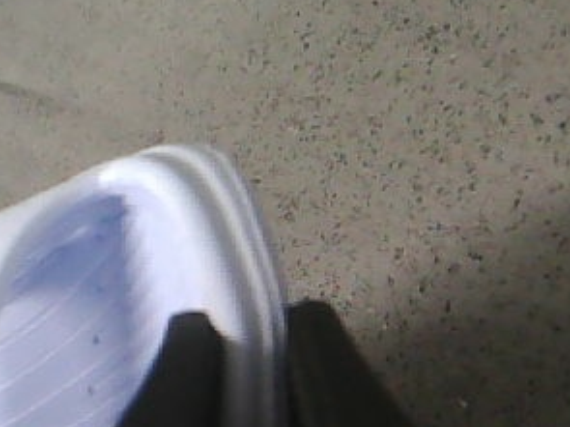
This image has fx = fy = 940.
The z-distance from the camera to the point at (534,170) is 31 cm.
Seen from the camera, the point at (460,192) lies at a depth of 33 cm.
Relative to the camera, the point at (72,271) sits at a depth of 17 cm.
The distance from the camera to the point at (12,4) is 80 cm.
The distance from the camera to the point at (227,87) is 48 cm.
